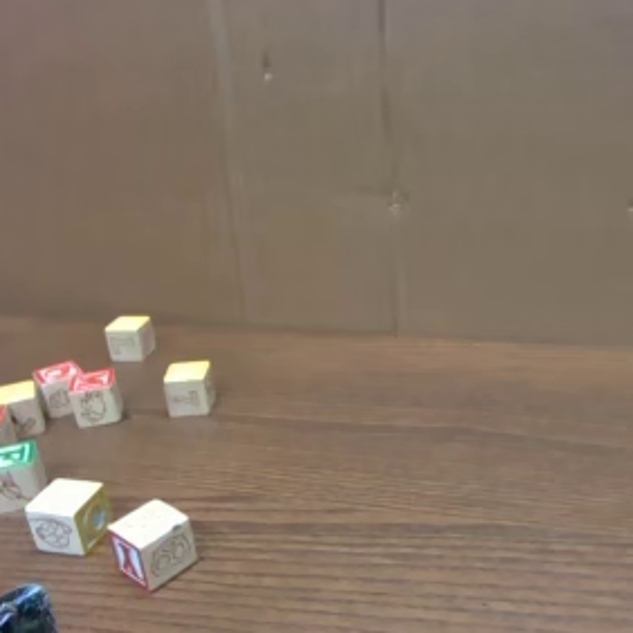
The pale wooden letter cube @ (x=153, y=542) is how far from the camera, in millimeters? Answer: ~363 millimeters
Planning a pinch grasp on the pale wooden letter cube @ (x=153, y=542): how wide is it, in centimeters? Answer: ~4.1 centimeters
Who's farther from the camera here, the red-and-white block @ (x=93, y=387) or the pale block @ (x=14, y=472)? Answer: The red-and-white block
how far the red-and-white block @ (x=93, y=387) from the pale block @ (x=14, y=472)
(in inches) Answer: ~4.0 inches
